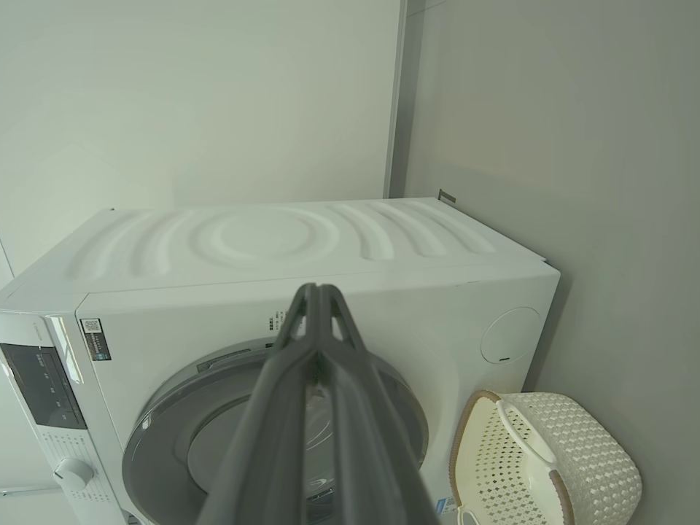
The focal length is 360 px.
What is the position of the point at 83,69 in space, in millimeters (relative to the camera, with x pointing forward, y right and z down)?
(776, -611, -446)

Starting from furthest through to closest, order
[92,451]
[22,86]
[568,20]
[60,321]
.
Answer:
[22,86] > [568,20] > [92,451] > [60,321]

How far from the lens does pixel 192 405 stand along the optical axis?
438mm

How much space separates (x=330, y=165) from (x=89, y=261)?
0.689 meters

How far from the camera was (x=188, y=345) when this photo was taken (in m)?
0.439

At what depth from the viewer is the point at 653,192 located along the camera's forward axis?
1.483ft

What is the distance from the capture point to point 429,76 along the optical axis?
3.026 ft

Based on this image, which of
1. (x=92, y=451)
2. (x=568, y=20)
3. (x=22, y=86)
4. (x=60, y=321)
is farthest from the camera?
(x=22, y=86)

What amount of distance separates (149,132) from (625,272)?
0.976 metres

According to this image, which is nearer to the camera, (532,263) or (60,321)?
(60,321)

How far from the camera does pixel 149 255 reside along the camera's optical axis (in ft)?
1.744

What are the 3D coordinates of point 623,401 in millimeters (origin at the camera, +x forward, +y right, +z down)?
(469, 336, 172)

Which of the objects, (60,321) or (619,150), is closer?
(60,321)

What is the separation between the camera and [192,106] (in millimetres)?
872

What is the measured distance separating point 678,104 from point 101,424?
2.619 ft

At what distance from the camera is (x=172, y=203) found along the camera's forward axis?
93.0 cm

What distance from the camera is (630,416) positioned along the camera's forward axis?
459mm

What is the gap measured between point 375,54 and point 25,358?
1.003 meters

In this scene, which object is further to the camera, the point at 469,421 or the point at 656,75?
the point at 469,421

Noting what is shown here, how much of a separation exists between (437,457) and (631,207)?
1.579 feet

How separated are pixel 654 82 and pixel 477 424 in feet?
1.693

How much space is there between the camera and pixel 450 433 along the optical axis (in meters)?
0.634

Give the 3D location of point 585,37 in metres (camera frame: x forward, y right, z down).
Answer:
(0.537, 0.316, -0.304)
